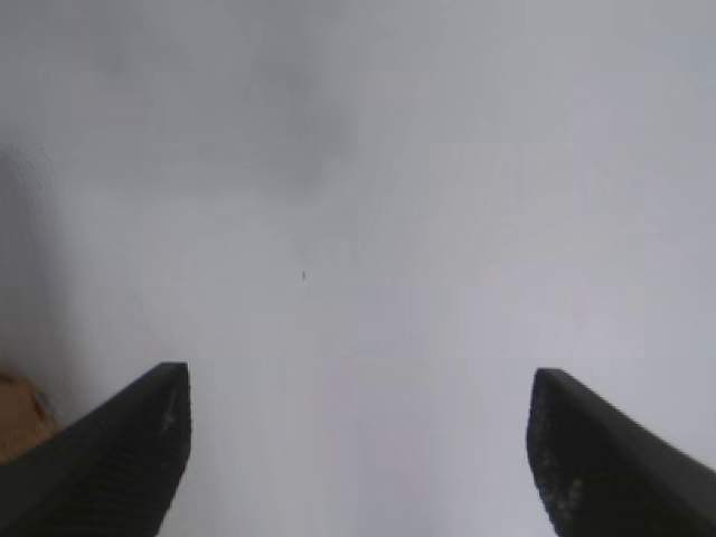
Prompt: Is the point at (100, 488) more distant from the camera than 15 cm? Return JSON.
Response: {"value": false}

Prompt: Let me know whether the point at (50, 407) is farther from the camera than 60 cm. Return JSON.
Response: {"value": false}

Prompt: Say the depth of the point at (99, 62). Report lengths in cm. Return JSON.
Response: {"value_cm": 27.4}

Prompt: how far apart the point at (100, 488) and the point at (223, 377)
Report lengths in cm. Return JSON.
Response: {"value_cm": 21.0}

Prompt: Next, the distance between the point at (50, 407) and the point at (212, 91). Report lengths in cm. Return JSON.
Response: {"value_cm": 17.7}

Prompt: If I'm looking through this camera, how far away is the point at (223, 377), in cm? Return JSON.
Response: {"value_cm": 28.7}

